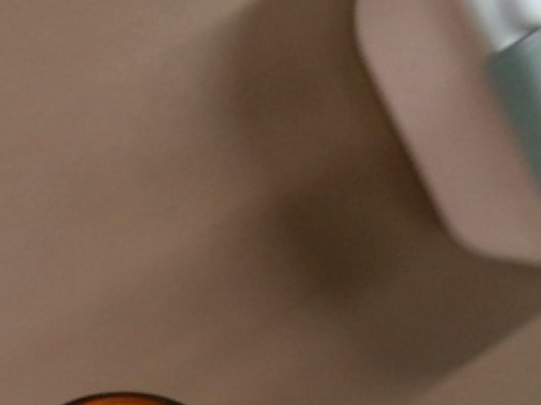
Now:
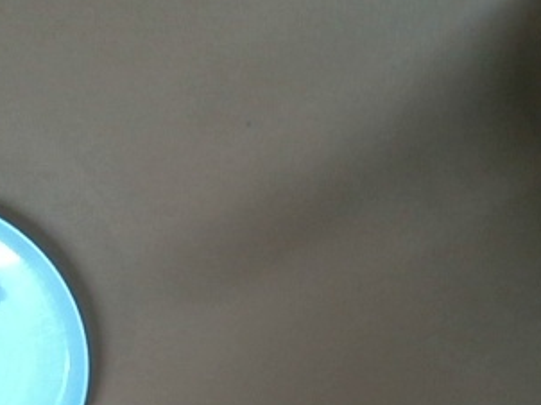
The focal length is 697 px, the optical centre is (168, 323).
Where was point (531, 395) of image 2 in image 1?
[273, 399]
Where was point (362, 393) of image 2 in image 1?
hidden
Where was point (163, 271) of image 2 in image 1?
out of view
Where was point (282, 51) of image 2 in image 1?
[10, 51]
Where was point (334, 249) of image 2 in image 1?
[71, 253]
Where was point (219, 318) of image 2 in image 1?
out of view
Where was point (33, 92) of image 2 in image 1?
out of view
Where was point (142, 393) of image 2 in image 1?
out of view
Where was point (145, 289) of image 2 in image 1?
out of view
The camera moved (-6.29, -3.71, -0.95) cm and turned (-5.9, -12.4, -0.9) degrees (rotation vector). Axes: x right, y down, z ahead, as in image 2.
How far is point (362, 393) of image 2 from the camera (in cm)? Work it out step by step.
Same point in image 1: hidden, so can't triangulate
Estimated depth: about 40.9 cm
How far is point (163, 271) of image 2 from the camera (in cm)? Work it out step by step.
Same point in image 1: out of view, so can't triangulate
Estimated depth: about 39.4 cm
